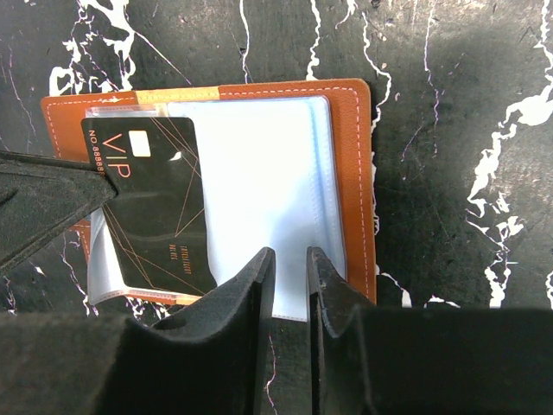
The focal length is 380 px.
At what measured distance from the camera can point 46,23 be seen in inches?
6.87

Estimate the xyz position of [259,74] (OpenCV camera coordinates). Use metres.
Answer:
(-0.006, -0.050, 0.141)

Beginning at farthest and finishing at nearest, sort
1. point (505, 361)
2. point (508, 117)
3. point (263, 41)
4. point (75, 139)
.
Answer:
point (75, 139), point (263, 41), point (508, 117), point (505, 361)

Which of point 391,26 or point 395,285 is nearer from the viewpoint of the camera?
point 391,26

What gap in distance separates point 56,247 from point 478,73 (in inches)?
9.30

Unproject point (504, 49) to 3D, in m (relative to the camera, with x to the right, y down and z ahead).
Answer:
(0.068, -0.047, 0.106)

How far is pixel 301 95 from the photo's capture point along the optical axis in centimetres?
13.3

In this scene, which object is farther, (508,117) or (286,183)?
(286,183)

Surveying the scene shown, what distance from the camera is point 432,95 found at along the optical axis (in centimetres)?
11.9

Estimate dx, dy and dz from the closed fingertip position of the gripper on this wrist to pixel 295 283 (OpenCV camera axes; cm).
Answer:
(0.3, 1.3, 0.9)

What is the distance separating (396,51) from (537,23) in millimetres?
40

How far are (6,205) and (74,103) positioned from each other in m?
0.054

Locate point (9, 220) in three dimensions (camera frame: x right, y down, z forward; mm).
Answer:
(-105, 5, 157)

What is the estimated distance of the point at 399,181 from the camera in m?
0.133

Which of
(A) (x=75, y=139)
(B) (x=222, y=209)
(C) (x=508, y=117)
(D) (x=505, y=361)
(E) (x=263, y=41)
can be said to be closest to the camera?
(D) (x=505, y=361)

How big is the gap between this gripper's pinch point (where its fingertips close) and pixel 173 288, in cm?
7.0

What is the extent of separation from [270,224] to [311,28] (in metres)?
0.074

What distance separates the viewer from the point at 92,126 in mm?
168

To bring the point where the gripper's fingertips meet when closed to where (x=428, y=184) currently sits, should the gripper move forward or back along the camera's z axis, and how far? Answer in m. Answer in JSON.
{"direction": "back", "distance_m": 0.020}

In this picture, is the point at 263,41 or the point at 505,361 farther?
the point at 263,41

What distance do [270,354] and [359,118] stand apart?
0.128 meters

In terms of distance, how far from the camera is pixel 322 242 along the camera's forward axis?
0.480 ft

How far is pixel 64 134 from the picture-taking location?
0.614 feet

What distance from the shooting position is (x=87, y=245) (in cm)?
21.7

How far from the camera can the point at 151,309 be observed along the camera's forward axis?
21.7 centimetres

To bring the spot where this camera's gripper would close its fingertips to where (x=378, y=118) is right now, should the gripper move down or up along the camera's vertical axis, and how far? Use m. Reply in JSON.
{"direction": "up", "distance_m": 0.050}
